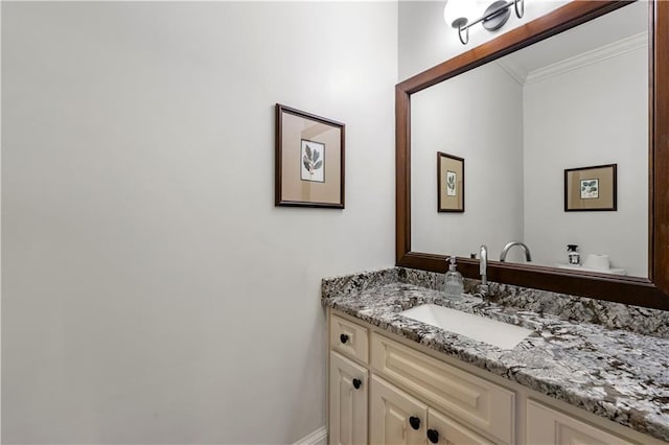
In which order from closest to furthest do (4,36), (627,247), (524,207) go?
(4,36)
(627,247)
(524,207)

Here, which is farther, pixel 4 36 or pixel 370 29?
pixel 370 29

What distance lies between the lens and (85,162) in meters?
0.86

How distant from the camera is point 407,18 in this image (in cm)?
168

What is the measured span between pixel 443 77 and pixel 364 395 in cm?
156

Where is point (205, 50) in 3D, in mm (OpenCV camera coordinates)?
(-472, -629, 1068)

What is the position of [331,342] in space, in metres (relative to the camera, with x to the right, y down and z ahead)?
(-0.01, 0.57, 1.38)

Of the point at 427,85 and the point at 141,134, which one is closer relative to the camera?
the point at 141,134

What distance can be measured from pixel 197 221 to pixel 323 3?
3.89ft

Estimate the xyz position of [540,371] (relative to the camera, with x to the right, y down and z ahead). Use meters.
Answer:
(0.51, 0.37, 0.72)

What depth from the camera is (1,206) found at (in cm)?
76

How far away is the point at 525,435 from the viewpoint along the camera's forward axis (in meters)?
0.75

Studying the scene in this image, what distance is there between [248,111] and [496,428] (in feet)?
4.36

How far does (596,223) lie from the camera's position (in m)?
1.10

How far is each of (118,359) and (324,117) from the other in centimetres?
123

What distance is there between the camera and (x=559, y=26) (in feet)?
3.67

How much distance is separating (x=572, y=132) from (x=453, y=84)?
608 mm

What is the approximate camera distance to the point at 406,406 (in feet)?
3.36

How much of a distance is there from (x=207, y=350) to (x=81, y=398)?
0.36 m

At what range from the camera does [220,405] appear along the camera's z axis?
3.68 feet

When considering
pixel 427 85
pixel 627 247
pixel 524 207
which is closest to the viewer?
pixel 627 247

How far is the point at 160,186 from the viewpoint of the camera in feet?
3.21

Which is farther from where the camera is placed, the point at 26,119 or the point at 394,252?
the point at 394,252
